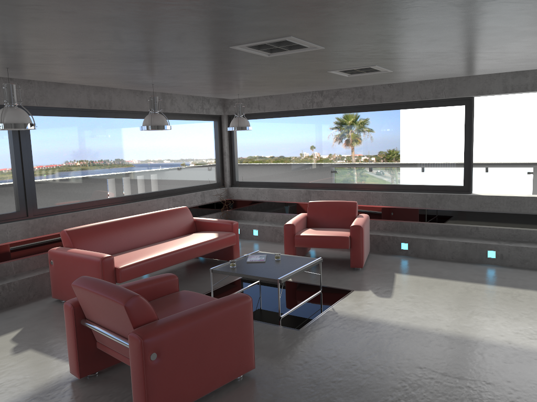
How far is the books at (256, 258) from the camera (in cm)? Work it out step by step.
Edges: (247, 258), (265, 258)
True span ≈ 23.5 cm
Apparent span = 265 - 247 = 18 px
Focal length ≈ 470 px
Distance from the camera = focal length * true span / apparent span = 470 * 23.5 / 18 = 613.6 cm
